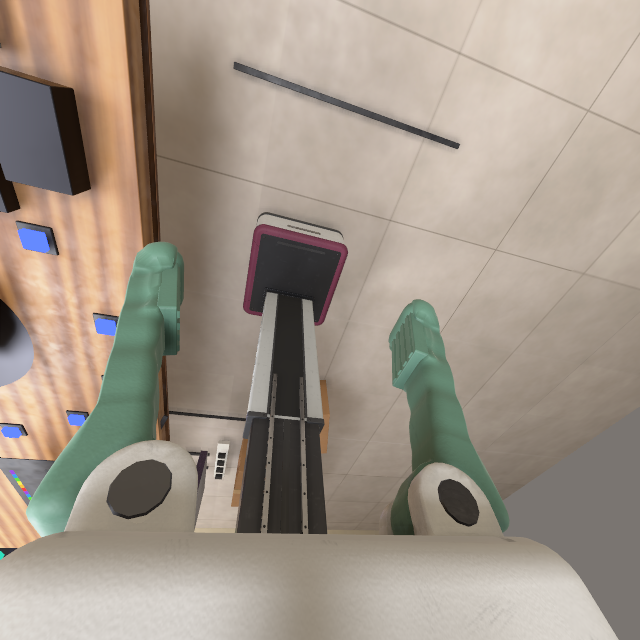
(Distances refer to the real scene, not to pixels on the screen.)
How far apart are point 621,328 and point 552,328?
0.496 m

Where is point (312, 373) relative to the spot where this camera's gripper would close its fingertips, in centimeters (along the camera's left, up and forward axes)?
(1.4, -18.0, 75.8)

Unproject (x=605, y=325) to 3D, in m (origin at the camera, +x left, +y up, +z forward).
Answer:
(-1.859, -0.036, 1.835)

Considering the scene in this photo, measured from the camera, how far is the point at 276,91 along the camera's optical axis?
101.8cm

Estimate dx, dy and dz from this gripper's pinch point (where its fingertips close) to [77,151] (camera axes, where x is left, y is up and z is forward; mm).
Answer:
(366, 251, 301)

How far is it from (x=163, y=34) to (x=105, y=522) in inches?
54.18

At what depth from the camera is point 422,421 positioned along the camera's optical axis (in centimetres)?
9.1

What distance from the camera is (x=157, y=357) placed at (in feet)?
0.275

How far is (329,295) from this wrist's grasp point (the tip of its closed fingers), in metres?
1.133

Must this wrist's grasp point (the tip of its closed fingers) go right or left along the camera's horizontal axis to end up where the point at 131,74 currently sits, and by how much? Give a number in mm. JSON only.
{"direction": "left", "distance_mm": 264}

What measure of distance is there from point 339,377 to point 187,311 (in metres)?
1.047

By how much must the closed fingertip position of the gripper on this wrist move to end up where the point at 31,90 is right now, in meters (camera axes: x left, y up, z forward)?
(0.368, 0.290, 0.234)

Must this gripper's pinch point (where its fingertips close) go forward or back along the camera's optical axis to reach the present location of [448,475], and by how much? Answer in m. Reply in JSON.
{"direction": "back", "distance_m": 0.068}

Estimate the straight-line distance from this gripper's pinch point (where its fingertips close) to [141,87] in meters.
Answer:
0.540

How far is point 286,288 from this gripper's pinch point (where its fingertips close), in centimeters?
110.5

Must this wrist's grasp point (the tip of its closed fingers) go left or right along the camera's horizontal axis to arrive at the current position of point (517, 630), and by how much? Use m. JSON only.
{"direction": "right", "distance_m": 0.036}

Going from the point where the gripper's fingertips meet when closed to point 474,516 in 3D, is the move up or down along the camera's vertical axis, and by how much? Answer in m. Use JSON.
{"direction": "down", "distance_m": 0.052}

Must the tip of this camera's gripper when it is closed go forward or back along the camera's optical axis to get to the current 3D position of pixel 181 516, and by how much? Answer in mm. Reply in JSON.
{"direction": "back", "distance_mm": 88}

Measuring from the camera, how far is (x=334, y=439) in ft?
7.871

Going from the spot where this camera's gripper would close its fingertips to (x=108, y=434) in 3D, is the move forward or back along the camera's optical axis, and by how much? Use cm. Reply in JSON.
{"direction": "back", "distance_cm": 7.9}
